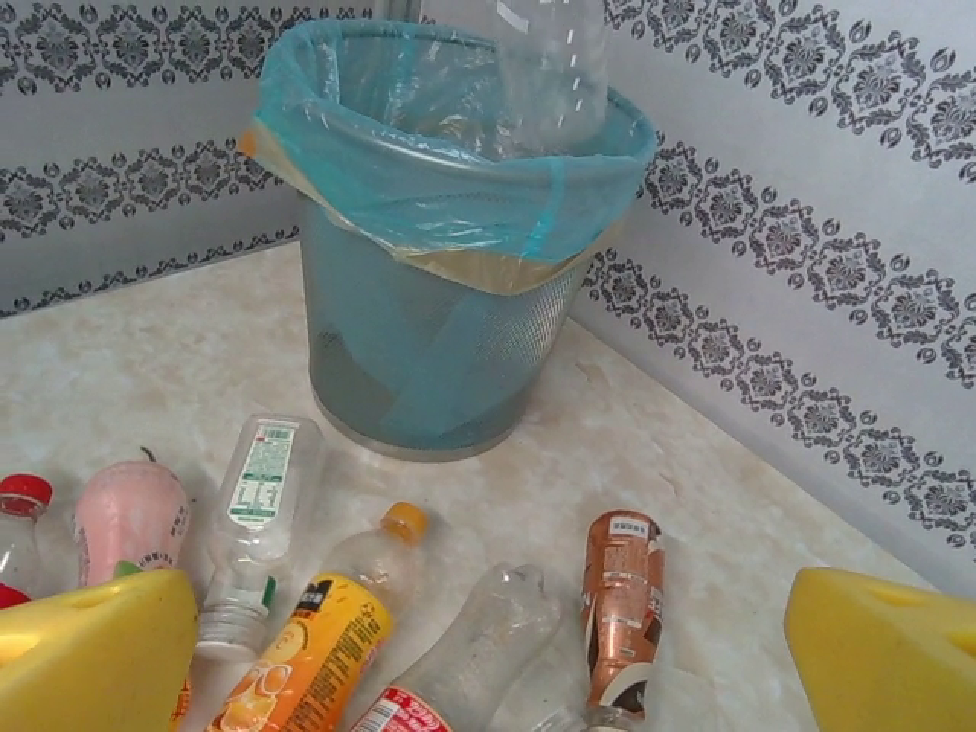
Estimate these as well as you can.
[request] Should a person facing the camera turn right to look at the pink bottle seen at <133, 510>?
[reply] Yes
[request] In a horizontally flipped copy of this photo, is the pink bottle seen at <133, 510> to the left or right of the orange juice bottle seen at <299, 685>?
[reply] Right
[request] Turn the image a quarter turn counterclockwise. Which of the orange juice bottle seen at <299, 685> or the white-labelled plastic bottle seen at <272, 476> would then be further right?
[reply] The orange juice bottle
